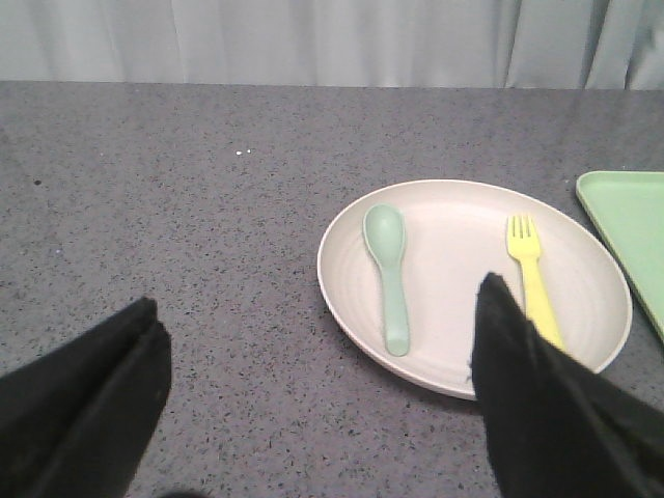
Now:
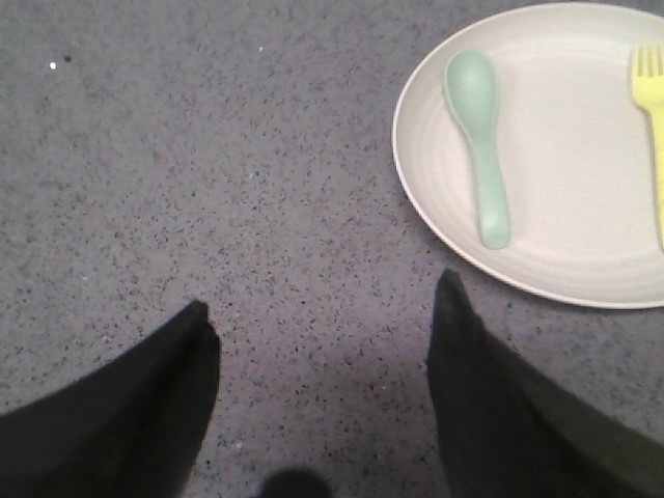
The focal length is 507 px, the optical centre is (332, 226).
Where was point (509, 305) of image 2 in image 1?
[408, 405]
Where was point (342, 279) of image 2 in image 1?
[261, 378]
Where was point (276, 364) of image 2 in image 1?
[185, 454]
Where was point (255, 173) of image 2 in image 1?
[193, 285]
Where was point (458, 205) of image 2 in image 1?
[369, 321]
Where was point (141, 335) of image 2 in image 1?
hidden
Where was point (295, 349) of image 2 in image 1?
[206, 439]
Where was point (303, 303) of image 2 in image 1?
[220, 398]
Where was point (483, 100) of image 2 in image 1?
[393, 240]
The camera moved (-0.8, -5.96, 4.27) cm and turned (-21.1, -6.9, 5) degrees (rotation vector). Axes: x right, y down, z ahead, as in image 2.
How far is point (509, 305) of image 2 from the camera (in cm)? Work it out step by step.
Same point in image 1: (408, 405)
Lens distortion: small
Corrected for the turn = (408, 405) rotated by (21.1, 6.9, -5) degrees = (473, 204)
Shift in y = 204 - 305 = -101 px
Pixels from centre = 204 - 226 = -22 px
Depth = (focal length * move down - pixels from centre * move ahead) / shift = (507 * (-5.96) - (-22) * 4.27) / (-101) = (-3021.72 - (-93.94)) / (-101) = -2927.78 / (-101) = 29.0 cm
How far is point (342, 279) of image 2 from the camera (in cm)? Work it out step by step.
Same point in image 1: (261, 378)
Lens distortion: small
Corrected for the turn = (261, 378) rotated by (21.1, 6.9, -5) degrees = (330, 189)
Shift in y = 189 - 279 = -90 px
Pixels from centre = 189 - 226 = -37 px
Depth = (focal length * move down - pixels from centre * move ahead) / shift = (507 * (-5.96) - (-37) * 4.27) / (-90) = (-3021.72 - (-157.99)) / (-90) = -2863.73 / (-90) = 31.8 cm
